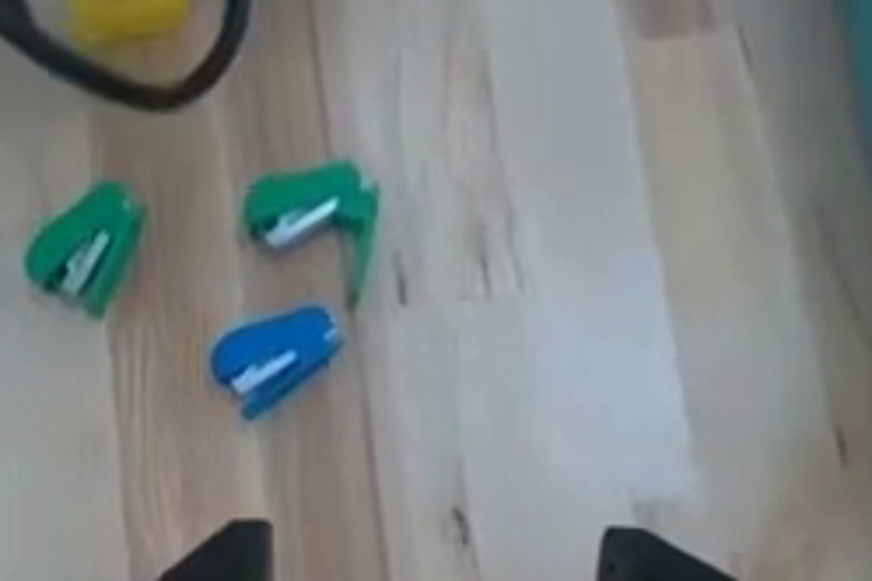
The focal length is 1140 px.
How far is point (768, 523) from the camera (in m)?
0.341
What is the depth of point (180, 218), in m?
0.365
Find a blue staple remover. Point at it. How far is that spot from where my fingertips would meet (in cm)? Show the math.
Where the fingertips would meet: pixel (442, 569), depth ~ 10.9 cm
Blue staple remover: pixel (271, 355), depth ~ 34.0 cm
Ahead = object depth - fingertip depth = 34.0 - 10.9 = 23.1 cm
Right of the fingertips ~ -2.9 cm
Down from the fingertips ~ -2.5 cm
Straight-line distance = sqrt(ahead**2 + right**2 + down**2) = sqrt(23.1**2 + (-2.9)**2 + (-2.5)**2) = 23.4 cm
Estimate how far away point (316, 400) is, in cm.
35.3
